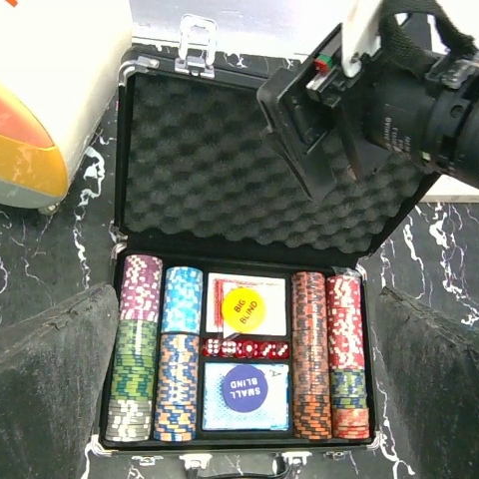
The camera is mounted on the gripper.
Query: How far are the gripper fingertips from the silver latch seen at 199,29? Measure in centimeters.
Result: 23.1 centimeters.
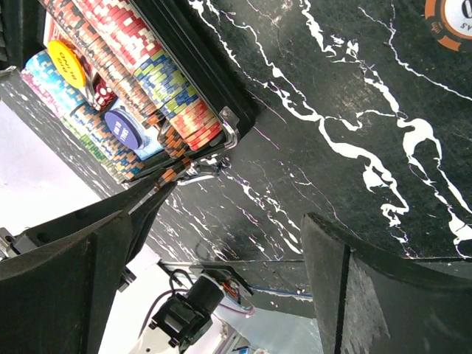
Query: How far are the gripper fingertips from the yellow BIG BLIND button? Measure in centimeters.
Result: 25.5 centimeters.
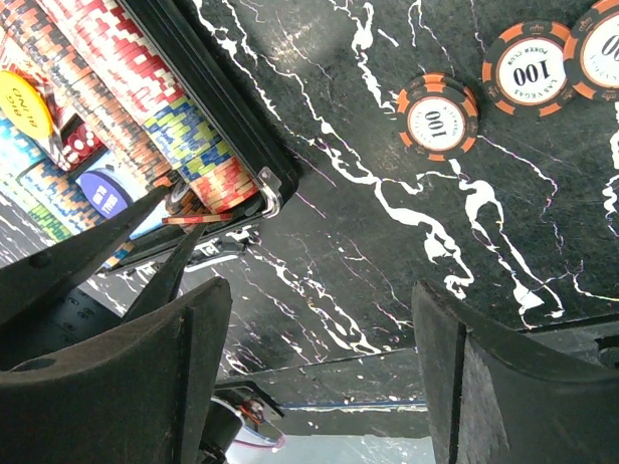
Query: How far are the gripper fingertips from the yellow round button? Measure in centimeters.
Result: 27.9 centimeters.
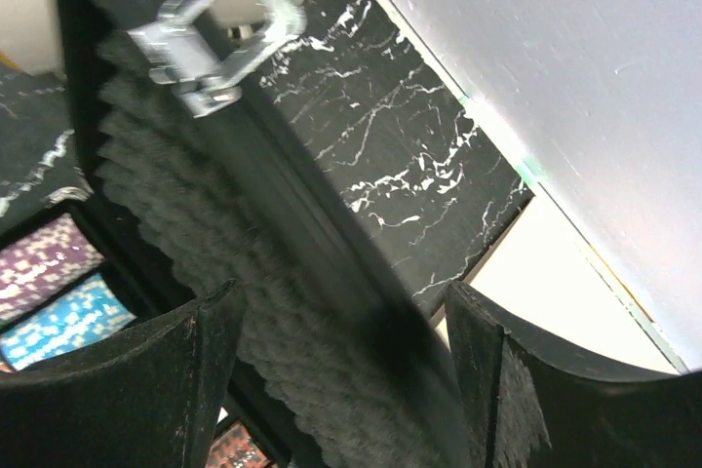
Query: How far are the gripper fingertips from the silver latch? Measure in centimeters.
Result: 7.9 centimeters.
